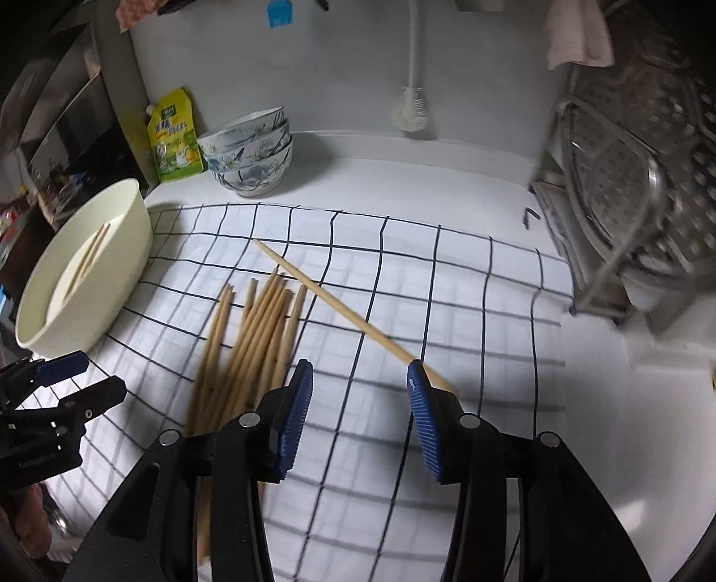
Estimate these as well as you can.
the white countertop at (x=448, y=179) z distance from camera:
33.3 cm
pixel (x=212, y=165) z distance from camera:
27.0 cm
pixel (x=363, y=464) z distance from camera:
16.0 cm
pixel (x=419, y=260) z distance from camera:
23.1 cm
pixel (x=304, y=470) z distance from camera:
15.9 cm
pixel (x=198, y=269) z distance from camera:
26.1 cm
